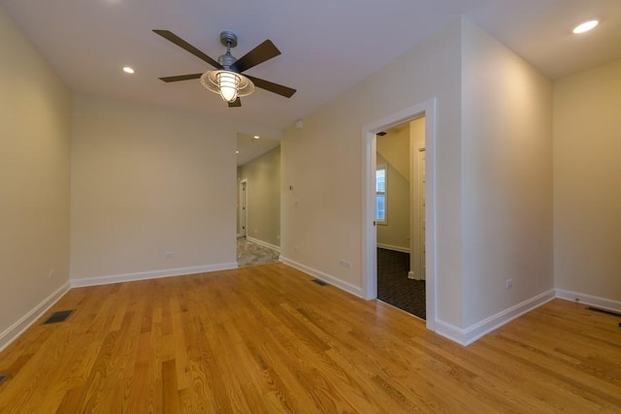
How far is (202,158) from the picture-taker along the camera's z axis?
460 centimetres

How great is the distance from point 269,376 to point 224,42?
9.34 feet

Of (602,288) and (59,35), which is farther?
(602,288)

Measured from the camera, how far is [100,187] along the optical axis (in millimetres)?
3873

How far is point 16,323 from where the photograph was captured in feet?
7.59

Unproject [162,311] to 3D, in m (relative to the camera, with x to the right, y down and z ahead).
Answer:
(-1.65, 1.17, 2.87)

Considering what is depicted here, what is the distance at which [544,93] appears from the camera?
3.13 meters

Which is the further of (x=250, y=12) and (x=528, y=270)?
(x=528, y=270)

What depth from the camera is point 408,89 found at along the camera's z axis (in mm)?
2682

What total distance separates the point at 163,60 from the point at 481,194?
3.52 metres

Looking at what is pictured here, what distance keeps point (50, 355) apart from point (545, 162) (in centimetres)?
533

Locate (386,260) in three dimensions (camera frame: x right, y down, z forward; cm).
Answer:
(166, 116, 559)

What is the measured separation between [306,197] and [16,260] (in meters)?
3.48

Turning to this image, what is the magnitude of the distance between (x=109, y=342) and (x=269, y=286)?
1.93 m

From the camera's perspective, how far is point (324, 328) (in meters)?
2.48

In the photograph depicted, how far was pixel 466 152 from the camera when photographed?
7.29 ft

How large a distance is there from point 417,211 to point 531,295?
66.2 inches

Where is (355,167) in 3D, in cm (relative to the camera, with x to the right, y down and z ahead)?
(60, -53, 343)

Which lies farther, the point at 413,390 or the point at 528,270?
the point at 528,270

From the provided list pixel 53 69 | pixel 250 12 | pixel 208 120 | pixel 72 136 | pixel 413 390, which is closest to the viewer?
pixel 413 390

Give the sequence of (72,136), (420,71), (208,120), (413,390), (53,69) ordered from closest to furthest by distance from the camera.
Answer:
(413,390) → (420,71) → (53,69) → (72,136) → (208,120)

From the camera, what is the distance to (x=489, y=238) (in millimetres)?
2430

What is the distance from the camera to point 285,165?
524 cm
